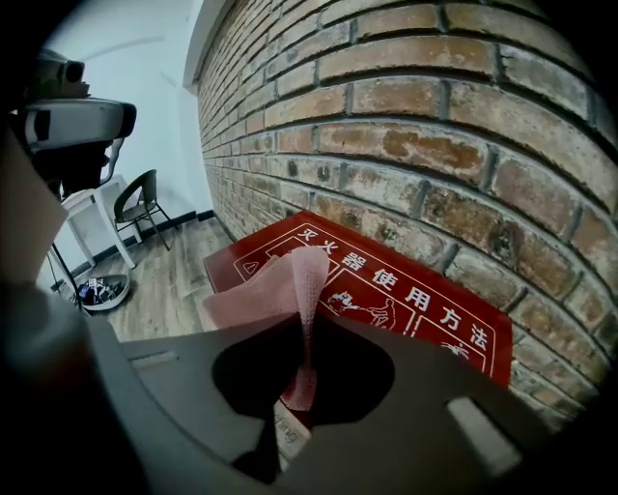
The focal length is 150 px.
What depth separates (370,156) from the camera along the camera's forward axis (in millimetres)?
168

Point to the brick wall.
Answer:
(435, 97)

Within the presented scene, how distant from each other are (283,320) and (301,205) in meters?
0.262

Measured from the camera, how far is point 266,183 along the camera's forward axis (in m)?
0.393

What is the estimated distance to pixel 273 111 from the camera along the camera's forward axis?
10.16 inches

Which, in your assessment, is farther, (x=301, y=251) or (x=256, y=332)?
(x=301, y=251)

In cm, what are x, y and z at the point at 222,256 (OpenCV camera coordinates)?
(-11.4, 1.9, 17.6)

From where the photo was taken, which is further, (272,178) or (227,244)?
(227,244)

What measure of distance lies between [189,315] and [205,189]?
52.43 inches

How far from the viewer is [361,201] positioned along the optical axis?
20.6 cm

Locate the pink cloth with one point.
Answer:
(276, 284)

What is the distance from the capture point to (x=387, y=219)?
0.187 metres

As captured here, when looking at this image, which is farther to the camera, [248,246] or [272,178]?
[272,178]

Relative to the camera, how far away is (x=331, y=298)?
12.6 cm

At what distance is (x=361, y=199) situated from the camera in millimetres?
205

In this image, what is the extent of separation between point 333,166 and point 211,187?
1.403 m

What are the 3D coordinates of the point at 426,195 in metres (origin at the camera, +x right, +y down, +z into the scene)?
(0.136, -0.054, 0.138)

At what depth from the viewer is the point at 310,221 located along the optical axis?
23.5 centimetres

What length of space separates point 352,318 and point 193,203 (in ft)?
6.185
